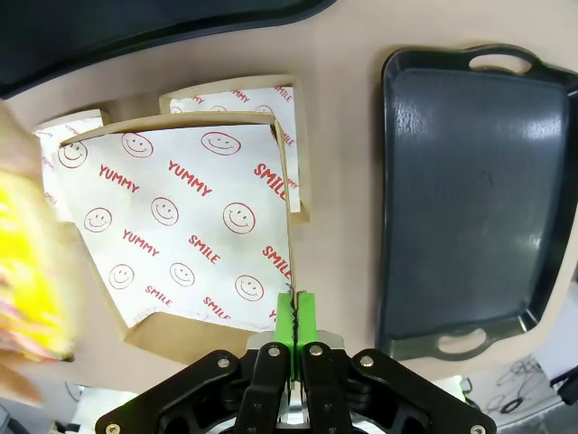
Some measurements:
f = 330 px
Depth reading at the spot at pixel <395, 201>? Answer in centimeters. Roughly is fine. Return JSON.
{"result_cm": 34}

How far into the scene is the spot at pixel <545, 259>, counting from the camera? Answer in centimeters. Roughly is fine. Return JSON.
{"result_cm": 37}

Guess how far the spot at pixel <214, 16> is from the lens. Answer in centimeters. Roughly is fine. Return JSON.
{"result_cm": 26}

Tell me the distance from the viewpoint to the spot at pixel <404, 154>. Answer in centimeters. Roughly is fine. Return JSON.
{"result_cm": 32}

